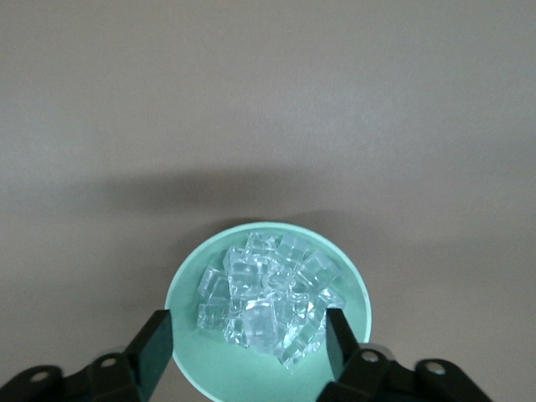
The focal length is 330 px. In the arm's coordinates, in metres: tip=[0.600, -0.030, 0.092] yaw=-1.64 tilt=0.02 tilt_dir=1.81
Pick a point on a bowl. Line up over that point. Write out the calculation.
Bowl: at (251, 377)
Where the gripper would land: (256, 273)
Error right in the picture ≈ -0.004 m
Error up in the picture ≈ -0.080 m
Picture right, in the arm's axes = (cos(yaw), sin(yaw)) = (cos(-1.64), sin(-1.64)) = (-0.069, -0.998)
Picture up, in the arm's axes = (-sin(yaw), cos(yaw)) = (0.998, -0.069)
Move = error right * picture right + error up * picture up = -0.004 * (-0.069, -0.998) + (-0.080) * (0.998, -0.069) = (-0.080, 0.010) m
Goal = tip + move = (0.600, -0.030) + (-0.080, 0.010) = (0.520, -0.020) m
Length of the move = sqrt((-0.080)^2 + 0.010^2) = 0.081 m
Lined up before moving (within 0.02 m)? 0.081 >= 0.02, so no
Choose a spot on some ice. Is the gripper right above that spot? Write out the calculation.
Ice: at (269, 306)
Where the gripper would land: (256, 273)
Error right in the picture ≈ 0.009 m
Error up in the picture ≈ -0.026 m
Picture right, in the arm's axes = (cos(yaw), sin(yaw)) = (cos(-1.64), sin(-1.64)) = (-0.069, -0.998)
Picture up, in the arm's axes = (-sin(yaw), cos(yaw)) = (0.998, -0.069)
Move = error right * picture right + error up * picture up = 0.009 * (-0.069, -0.998) + (-0.026) * (0.998, -0.069) = (-0.027, -0.007) m
Goal = tip + move = (0.600, -0.030) + (-0.027, -0.007) = (0.573, -0.037) m
Length of the move = sqrt((-0.027)^2 + (-0.007)^2) = 0.028 m
Lined up (within 0.02 m)? 0.028 >= 0.02, so no
